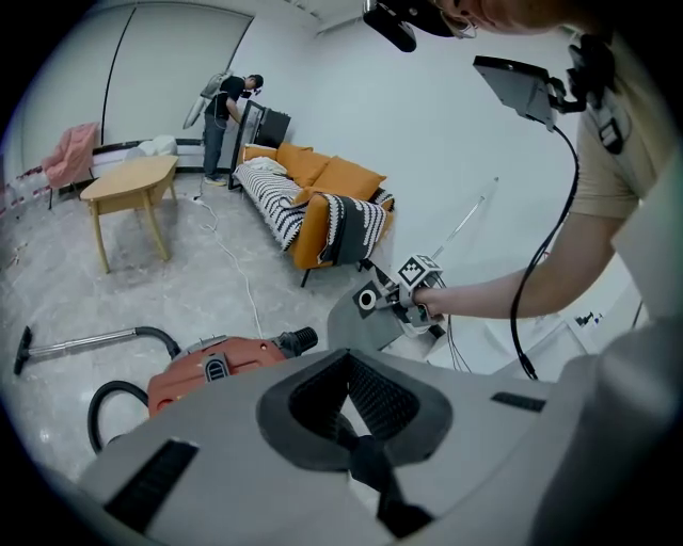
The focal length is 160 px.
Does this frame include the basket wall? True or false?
false
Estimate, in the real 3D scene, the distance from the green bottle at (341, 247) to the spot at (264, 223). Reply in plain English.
I can't tell, because I don't see any green bottle.
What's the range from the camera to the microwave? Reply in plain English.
I don't see any microwave in this image.
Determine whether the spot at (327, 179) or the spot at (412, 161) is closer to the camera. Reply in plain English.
Going with the spot at (412, 161).
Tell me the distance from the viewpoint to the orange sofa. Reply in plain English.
65.5 cm from the camera.
